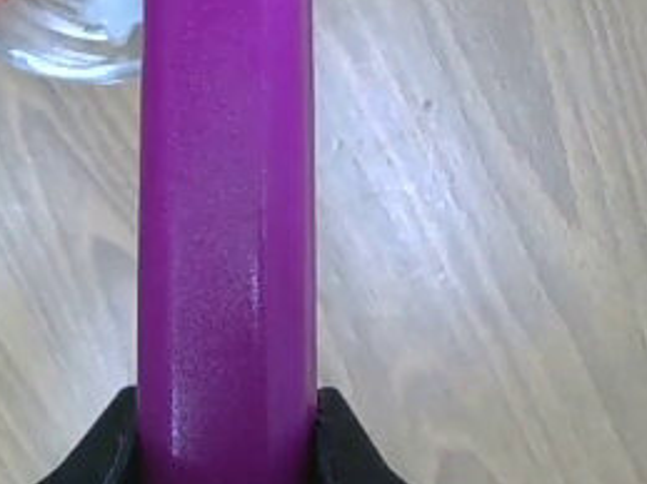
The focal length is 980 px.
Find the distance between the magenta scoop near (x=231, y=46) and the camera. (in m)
0.121 m.
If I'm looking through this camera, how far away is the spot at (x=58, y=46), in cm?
27.2 cm.
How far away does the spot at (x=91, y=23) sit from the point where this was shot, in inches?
10.6 in.
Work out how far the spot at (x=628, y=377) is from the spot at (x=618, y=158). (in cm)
7.9 cm.
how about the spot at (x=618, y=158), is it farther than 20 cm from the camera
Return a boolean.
True
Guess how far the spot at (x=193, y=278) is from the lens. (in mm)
118 mm.
